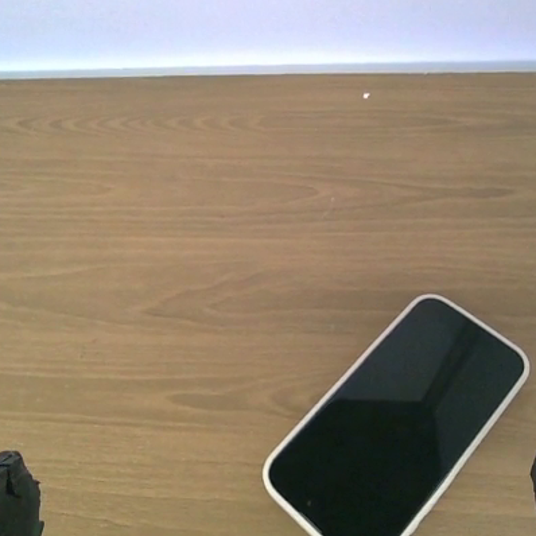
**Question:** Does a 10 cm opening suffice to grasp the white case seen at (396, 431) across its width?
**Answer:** yes

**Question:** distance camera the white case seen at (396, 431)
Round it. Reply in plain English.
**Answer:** The camera sees the white case seen at (396, 431) at a depth of 27 cm.

